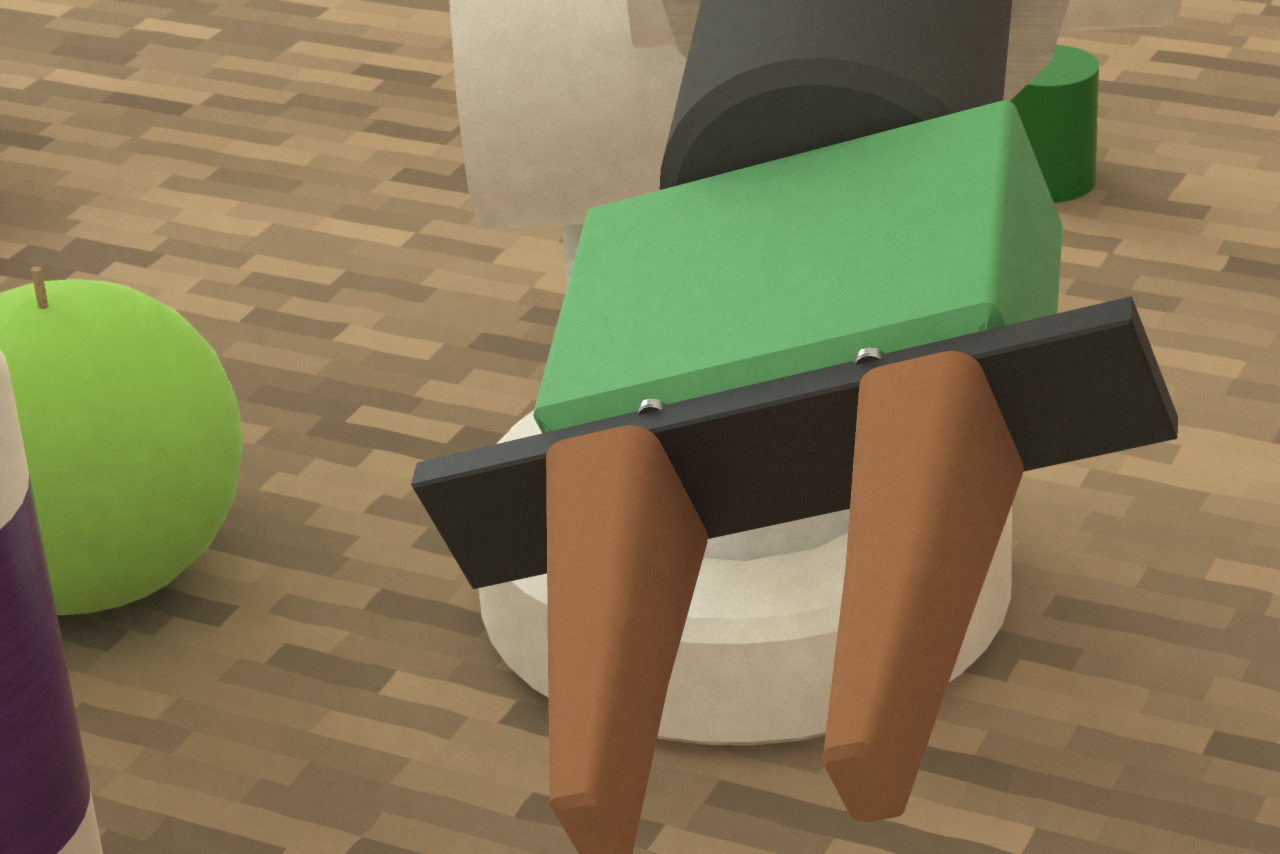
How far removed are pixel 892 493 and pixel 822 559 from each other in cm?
26.9

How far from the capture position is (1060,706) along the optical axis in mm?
666

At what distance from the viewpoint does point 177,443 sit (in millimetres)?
686

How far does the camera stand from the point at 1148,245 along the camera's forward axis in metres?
0.85

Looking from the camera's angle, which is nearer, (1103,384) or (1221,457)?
(1103,384)

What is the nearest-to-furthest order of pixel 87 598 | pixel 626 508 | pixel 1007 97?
1. pixel 626 508
2. pixel 1007 97
3. pixel 87 598

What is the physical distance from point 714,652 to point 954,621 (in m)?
0.26

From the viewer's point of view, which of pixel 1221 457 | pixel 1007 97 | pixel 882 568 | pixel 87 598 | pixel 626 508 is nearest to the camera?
pixel 882 568

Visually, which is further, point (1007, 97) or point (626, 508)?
point (1007, 97)

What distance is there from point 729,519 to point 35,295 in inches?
12.35

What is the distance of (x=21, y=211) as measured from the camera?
0.91 metres

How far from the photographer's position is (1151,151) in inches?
35.66

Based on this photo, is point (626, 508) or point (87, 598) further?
point (87, 598)

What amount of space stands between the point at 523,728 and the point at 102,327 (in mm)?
137

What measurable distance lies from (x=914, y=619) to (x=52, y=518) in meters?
0.34

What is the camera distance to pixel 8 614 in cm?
54.8

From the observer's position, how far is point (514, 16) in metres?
0.58

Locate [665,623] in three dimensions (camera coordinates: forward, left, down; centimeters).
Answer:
(41.1, -0.4, 2.8)

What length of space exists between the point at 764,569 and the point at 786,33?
21.6 centimetres

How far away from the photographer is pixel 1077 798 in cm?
63.7

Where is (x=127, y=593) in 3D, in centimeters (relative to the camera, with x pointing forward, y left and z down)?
(69.9, 12.3, 4.0)

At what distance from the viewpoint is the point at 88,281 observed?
2.333 feet

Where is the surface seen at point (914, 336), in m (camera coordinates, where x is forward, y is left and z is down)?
(0.414, -0.039, -0.013)
